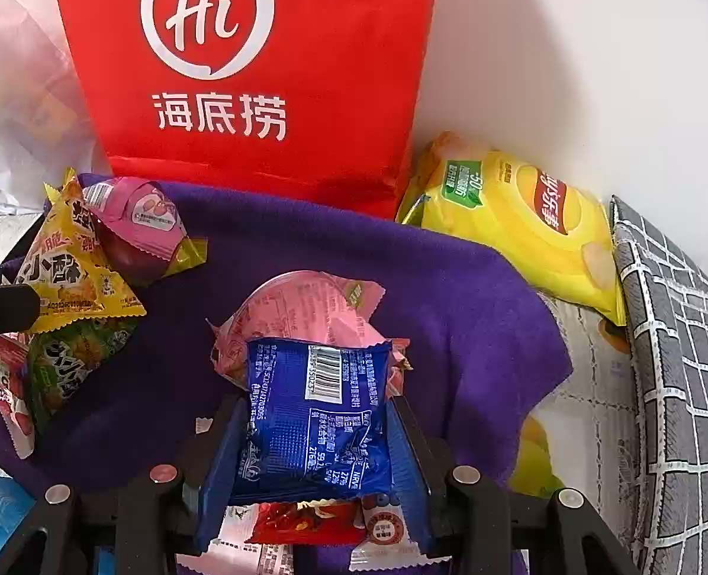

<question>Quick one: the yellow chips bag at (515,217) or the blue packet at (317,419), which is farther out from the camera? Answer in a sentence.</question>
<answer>Of the blue packet at (317,419) and the yellow chips bag at (515,217), the one sitting further away is the yellow chips bag.</answer>
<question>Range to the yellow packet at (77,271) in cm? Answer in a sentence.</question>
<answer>The yellow packet at (77,271) is at a depth of 12.8 cm.</answer>
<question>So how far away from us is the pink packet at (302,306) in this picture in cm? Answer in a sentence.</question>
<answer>From the look of it, the pink packet at (302,306) is 14.7 cm from the camera.</answer>
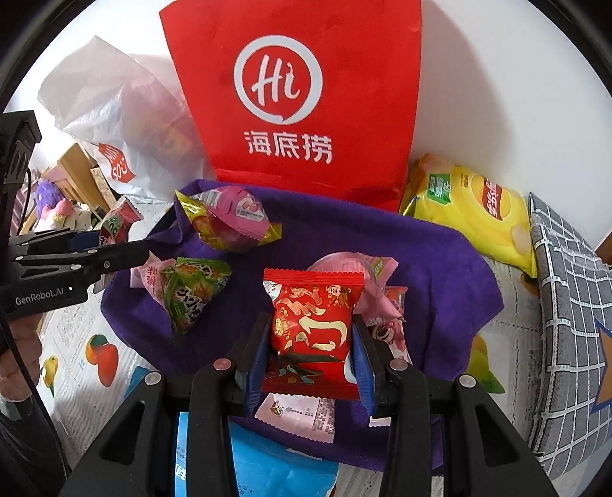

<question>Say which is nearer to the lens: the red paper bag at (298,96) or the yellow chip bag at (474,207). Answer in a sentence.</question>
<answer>Of the two, the red paper bag at (298,96) and the yellow chip bag at (474,207), the one nearest the camera is the red paper bag.</answer>
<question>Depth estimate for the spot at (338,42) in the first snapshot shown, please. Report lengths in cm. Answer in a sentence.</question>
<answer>The spot at (338,42) in the first snapshot shown appears at a camera distance of 14.2 cm.</answer>
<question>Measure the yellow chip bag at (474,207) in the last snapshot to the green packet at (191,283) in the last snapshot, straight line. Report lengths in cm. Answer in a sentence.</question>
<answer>The actual distance between the yellow chip bag at (474,207) in the last snapshot and the green packet at (191,283) in the last snapshot is close to 28.3 cm.</answer>
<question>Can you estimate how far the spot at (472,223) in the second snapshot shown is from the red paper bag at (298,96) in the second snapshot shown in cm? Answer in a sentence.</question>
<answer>The Euclidean distance from the red paper bag at (298,96) in the second snapshot shown to the spot at (472,223) in the second snapshot shown measures 20.2 cm.</answer>
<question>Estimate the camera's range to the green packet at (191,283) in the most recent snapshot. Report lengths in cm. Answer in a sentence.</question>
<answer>Seen from the camera, the green packet at (191,283) in the most recent snapshot lies at a depth of 17.8 cm.</answer>
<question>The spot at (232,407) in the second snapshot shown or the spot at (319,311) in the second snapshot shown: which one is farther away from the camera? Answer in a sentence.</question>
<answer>From the camera's viewpoint, the farther of the spot at (232,407) in the second snapshot shown and the spot at (319,311) in the second snapshot shown is the spot at (319,311) in the second snapshot shown.</answer>
